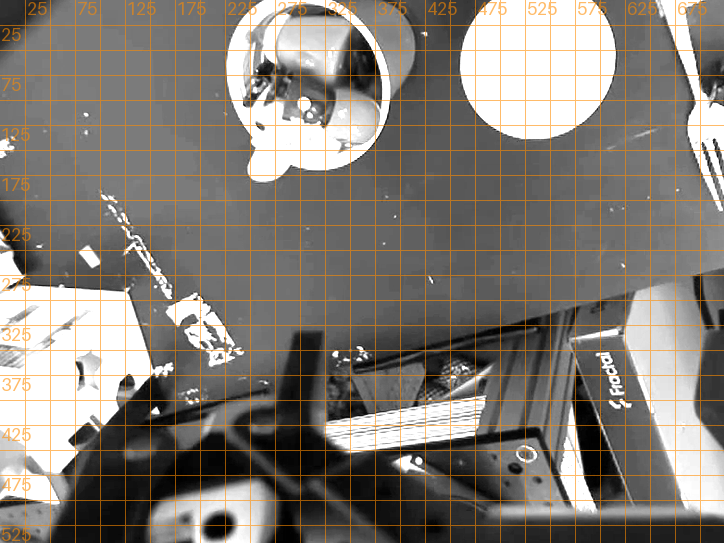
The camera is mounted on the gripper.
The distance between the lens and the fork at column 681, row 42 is 0.415 meters.
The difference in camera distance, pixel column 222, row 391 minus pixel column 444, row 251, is 0.166 meters.
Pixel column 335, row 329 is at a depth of 0.618 meters.
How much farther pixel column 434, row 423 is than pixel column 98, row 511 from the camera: 0.504 meters.
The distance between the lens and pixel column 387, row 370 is 0.622 meters.
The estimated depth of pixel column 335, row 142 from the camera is 0.397 meters.
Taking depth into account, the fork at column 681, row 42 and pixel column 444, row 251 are 0.218 meters apart.
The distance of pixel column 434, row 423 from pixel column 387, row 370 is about 0.064 meters.
